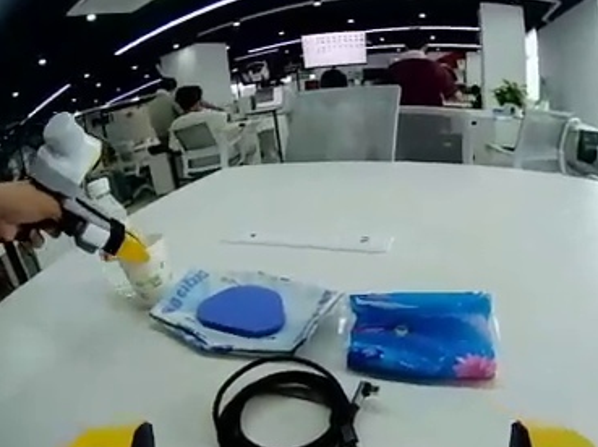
Question: Teleop here, how wide is the blue flowered pack so I can set the jaws in centimetres?
Answer: 8.1 centimeters

Question: i need the depth for the cup
Answer in centimetres.
Answer: 42.3 centimeters

